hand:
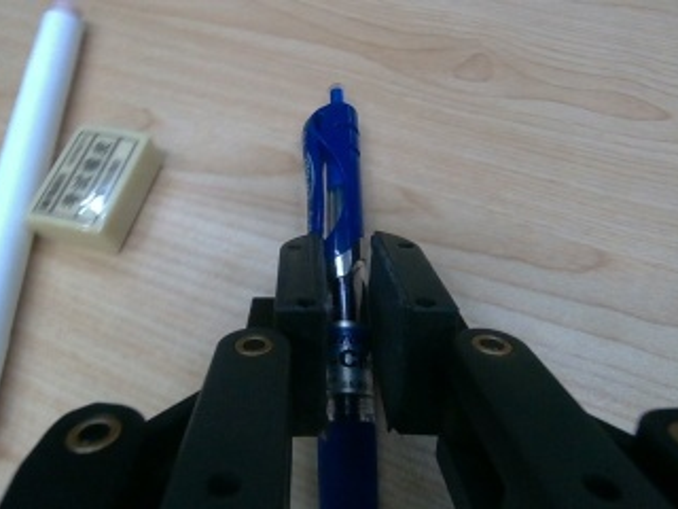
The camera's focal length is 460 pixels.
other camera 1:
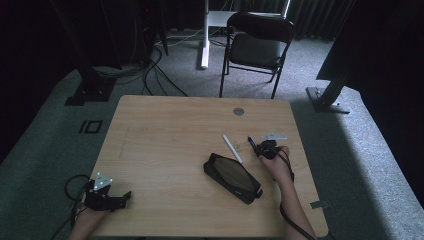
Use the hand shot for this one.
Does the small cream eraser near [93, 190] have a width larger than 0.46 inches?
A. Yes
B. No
A. Yes

